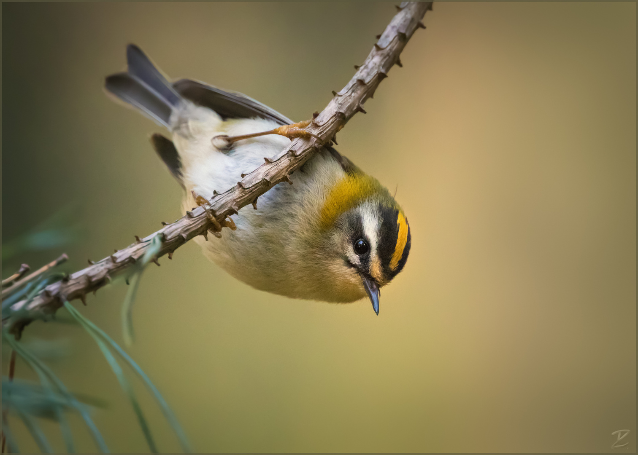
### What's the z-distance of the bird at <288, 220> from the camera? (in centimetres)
I'd estimate 12 cm.

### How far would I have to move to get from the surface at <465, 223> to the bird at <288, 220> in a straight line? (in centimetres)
About 8 cm, straight-line.

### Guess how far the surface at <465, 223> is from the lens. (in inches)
Approximately 7 in.

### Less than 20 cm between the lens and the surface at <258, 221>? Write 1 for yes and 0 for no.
1

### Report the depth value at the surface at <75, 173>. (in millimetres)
I'd say 153 mm.

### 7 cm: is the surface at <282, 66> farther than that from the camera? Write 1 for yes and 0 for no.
1

